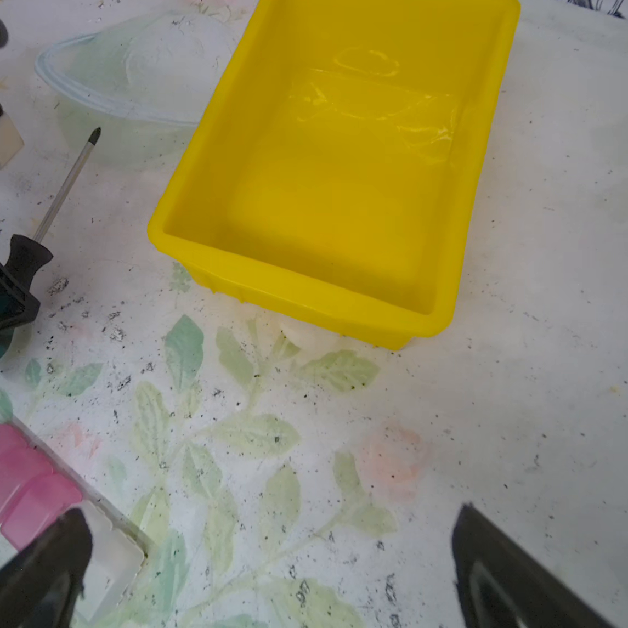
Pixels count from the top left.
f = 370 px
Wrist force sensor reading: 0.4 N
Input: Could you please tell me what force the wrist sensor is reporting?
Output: It reads 0.4 N.
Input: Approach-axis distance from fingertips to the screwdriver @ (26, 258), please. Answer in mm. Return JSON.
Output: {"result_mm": 194}
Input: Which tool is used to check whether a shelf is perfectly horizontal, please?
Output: A spirit level.
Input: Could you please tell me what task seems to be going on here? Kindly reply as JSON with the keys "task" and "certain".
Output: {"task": "possibly picking up objects from a table or placing them in a container", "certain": false}
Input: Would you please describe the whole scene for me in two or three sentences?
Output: An empty yellow bin sits on a pale surface with a faded leaf and flower pattern and many dark specks. To its left are a screwdriver and a clear, see-through item, and a pink and white object is at the lower left. Dark, blurry gripper fingers show at the bottom of the view.
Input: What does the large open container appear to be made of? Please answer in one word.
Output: Plastic
